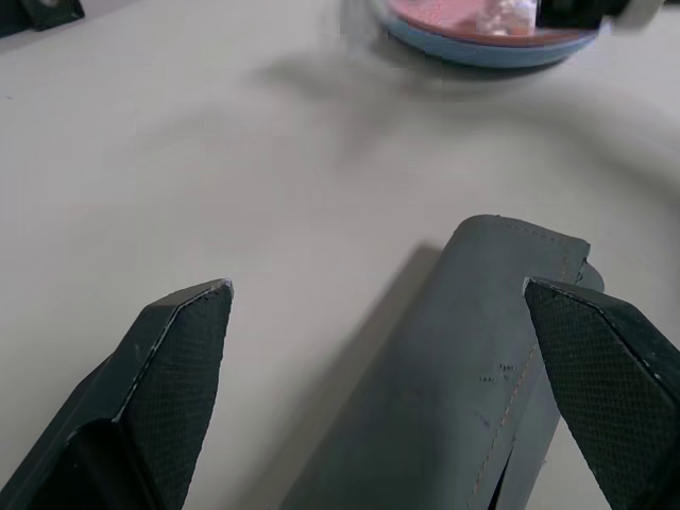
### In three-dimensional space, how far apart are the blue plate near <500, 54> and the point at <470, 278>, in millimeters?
204

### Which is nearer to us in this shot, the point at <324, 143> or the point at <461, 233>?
point at <461, 233>

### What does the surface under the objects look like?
A plain, smooth, whitish surface

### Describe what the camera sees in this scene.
Two dark gripper fingers with textured inner faces reach in from the lower left and right over a pale surface. A grey, leathery-looking case with a line of stitching lies near the right finger. At the top, partly cut off, is a round pink and blue dish-like object, and a small dark item sits in the upper left corner.

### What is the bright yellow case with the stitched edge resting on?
The stitched case is grey, not yellow; it rests on a pale surface.

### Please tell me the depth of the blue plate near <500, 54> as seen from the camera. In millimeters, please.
278

